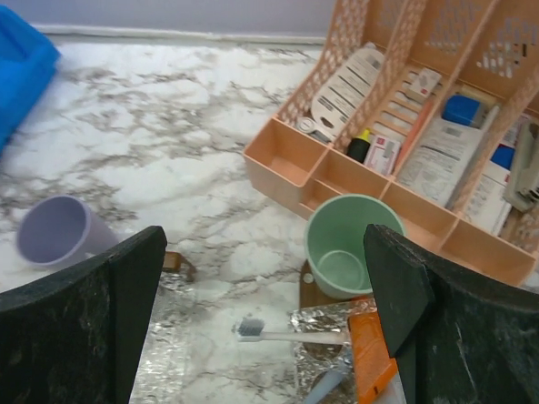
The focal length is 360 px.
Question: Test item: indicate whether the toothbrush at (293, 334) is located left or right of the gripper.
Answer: Right

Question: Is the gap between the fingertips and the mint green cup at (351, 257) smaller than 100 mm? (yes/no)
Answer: No

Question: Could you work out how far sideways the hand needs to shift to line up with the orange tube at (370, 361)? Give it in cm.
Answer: 7.5 cm to the right

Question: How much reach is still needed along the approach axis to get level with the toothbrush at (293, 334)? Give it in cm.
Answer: Approx. 1.6 cm

